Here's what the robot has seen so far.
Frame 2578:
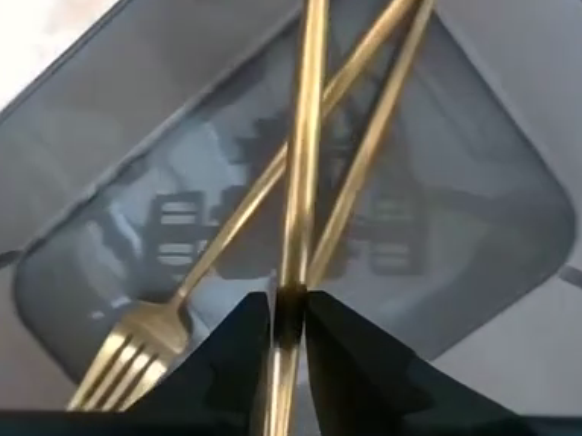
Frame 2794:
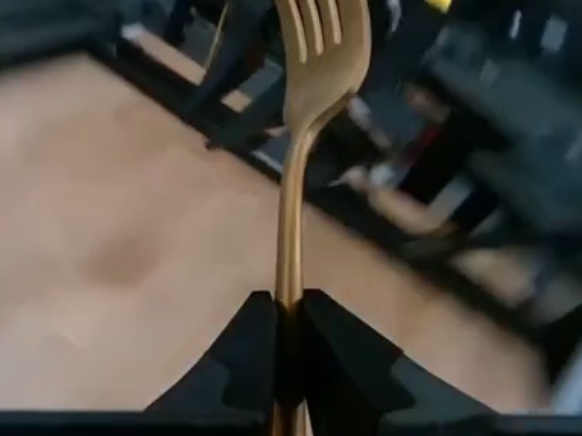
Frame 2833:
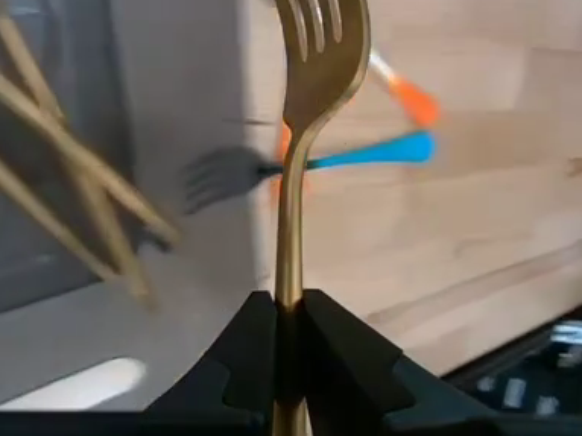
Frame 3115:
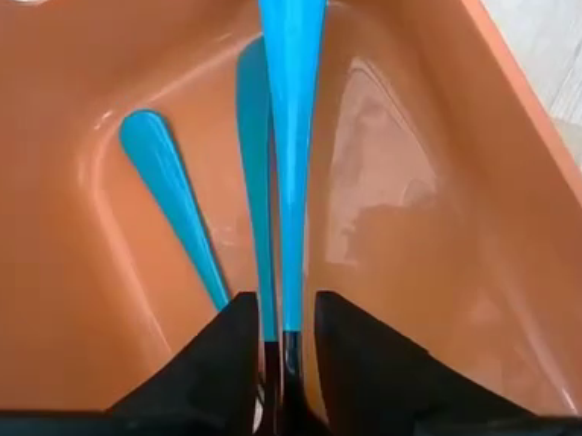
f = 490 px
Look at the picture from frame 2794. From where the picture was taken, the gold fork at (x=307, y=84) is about 0.119 metres away.
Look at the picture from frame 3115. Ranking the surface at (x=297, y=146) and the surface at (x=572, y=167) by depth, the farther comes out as the surface at (x=297, y=146).
